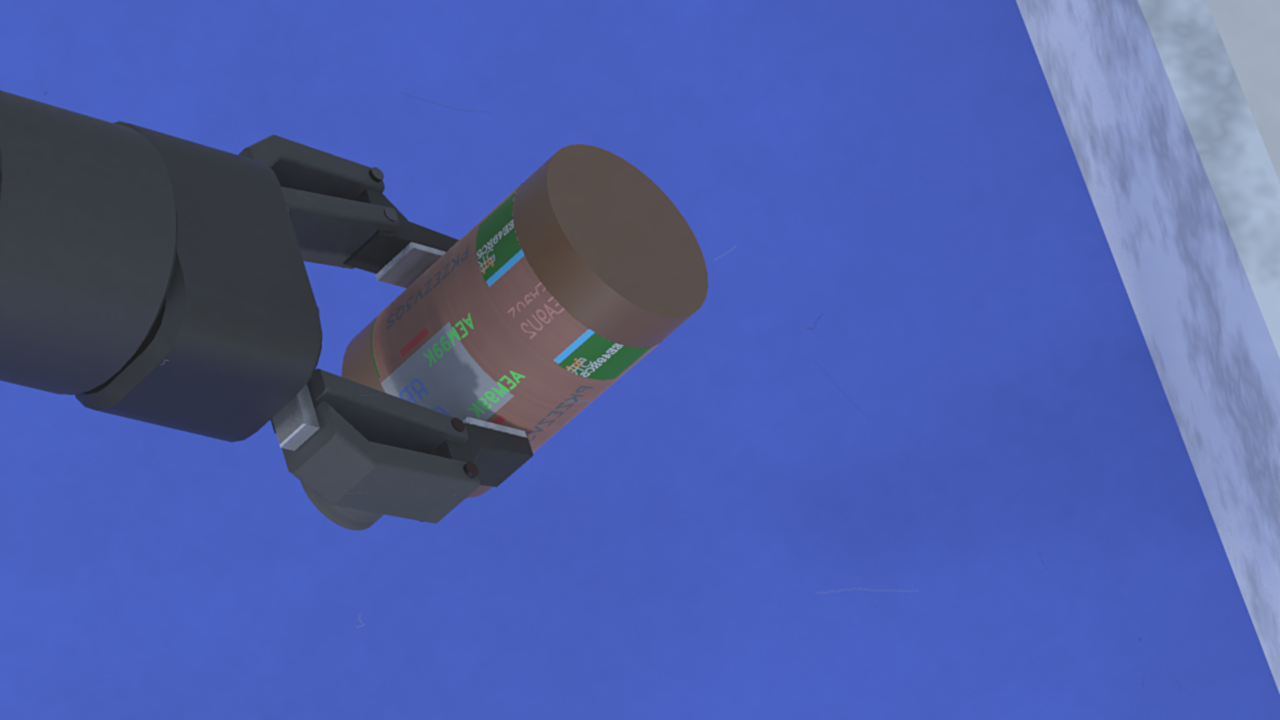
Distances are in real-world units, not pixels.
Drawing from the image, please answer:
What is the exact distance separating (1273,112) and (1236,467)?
45.74 inches

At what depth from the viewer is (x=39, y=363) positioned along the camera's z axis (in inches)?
44.02

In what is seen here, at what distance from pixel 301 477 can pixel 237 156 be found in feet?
0.296

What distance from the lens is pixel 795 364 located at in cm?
140.7

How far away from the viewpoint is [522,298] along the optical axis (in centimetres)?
119.9

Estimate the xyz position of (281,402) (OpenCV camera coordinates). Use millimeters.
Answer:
(-96, 11, 1162)

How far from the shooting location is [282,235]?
46.09 inches

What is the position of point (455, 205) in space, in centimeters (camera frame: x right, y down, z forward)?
(-6.1, -5.1, 143.4)

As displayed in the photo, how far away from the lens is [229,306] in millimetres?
1137

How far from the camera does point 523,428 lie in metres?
1.226

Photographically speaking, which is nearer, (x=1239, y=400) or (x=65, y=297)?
(x=65, y=297)

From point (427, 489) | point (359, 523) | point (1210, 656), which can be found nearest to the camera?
point (427, 489)

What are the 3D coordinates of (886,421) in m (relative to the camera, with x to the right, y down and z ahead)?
(0.080, 0.020, 1.397)

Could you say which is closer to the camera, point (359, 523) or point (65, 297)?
point (65, 297)

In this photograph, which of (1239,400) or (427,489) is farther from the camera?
(1239,400)

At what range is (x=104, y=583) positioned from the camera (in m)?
1.370

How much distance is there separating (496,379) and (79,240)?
6.08 inches

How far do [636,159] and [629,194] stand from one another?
218mm

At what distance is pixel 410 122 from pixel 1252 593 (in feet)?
1.060

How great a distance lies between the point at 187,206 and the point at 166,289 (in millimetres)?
34

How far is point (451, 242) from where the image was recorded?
49.52 inches

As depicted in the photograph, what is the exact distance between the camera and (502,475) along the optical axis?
1.226 metres

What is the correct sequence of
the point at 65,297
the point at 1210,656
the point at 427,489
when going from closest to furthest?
the point at 65,297, the point at 427,489, the point at 1210,656
